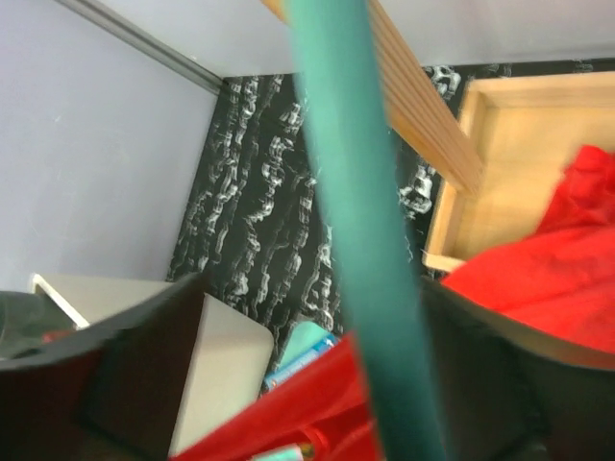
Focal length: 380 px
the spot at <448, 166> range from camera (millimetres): 366
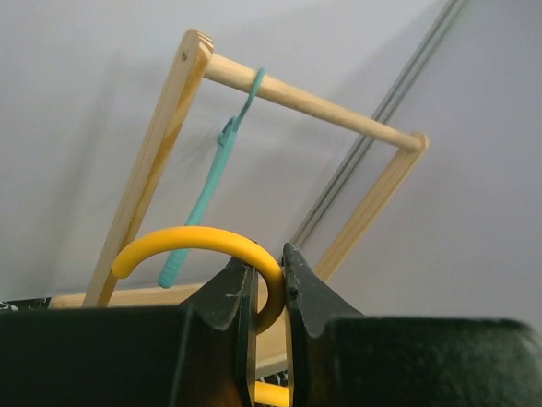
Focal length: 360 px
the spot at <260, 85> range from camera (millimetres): 430
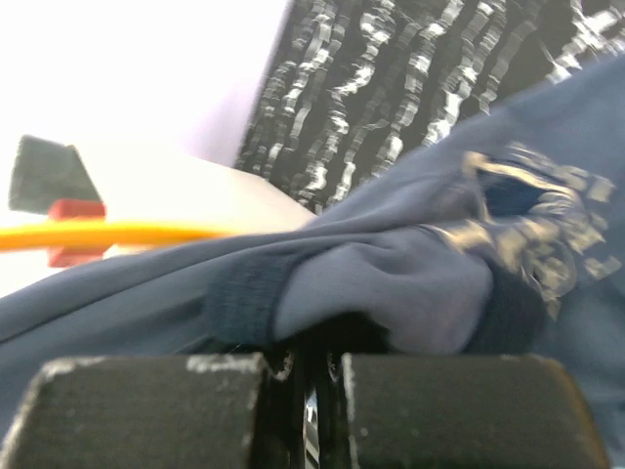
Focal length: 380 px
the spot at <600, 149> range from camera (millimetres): 227
